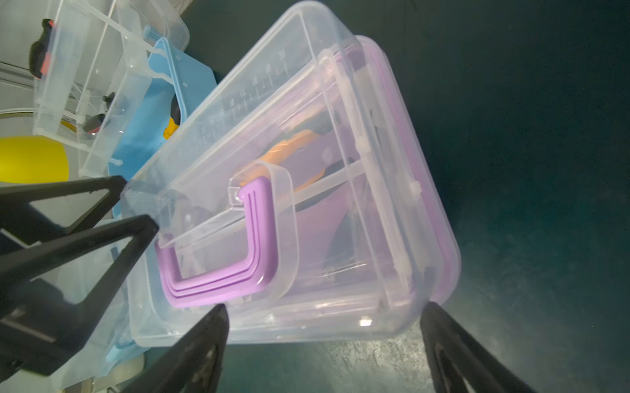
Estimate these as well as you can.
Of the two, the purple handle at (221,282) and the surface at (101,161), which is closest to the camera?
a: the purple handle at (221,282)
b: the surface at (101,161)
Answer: a
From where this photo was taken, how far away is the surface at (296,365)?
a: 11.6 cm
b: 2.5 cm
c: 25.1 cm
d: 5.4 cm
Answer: c
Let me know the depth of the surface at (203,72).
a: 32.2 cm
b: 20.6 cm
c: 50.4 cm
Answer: a
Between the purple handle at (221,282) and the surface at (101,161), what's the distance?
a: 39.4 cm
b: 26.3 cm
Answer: a
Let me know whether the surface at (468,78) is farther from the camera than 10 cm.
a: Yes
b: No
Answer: a
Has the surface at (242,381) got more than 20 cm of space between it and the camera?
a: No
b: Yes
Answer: b
